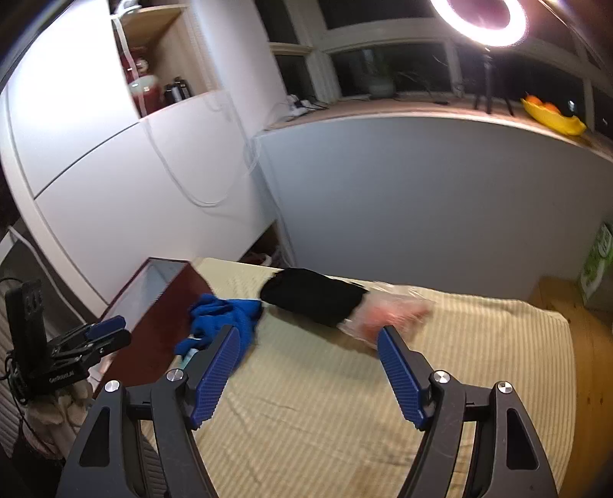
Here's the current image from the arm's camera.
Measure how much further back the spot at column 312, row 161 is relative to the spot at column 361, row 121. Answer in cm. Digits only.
14.8
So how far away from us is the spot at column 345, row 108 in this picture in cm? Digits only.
69.0
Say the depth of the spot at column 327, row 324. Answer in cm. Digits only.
28.9
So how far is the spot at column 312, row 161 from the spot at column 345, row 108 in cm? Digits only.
28.1
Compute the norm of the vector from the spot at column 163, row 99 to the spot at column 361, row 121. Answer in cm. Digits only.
64.8
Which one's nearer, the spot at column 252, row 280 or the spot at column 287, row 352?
spot at column 287, row 352
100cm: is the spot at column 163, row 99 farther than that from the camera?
no
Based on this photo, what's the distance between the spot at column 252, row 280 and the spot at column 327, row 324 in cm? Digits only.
21.1
